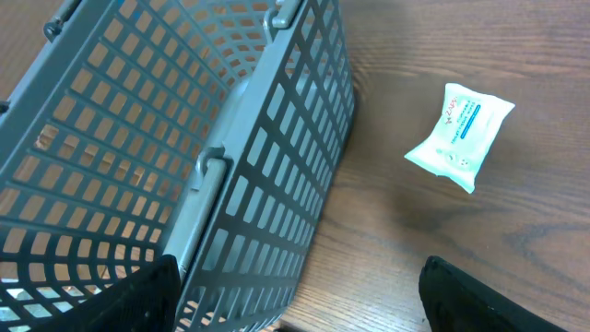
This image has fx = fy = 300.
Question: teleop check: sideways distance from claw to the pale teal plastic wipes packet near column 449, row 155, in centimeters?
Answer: I'd say 18.6 centimeters right.

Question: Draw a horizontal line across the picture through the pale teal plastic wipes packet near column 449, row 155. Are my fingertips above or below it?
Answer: In the picture, the fingertips are below the pale teal plastic wipes packet near column 449, row 155.

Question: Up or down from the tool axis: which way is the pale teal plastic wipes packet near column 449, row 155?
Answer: It's down in the gripper's frame.

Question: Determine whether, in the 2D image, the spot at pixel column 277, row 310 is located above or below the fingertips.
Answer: In the 2D image, the spot at pixel column 277, row 310 is below the fingertips.

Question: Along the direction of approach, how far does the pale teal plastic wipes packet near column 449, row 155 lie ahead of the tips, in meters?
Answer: 0.263 meters in the pointing direction.

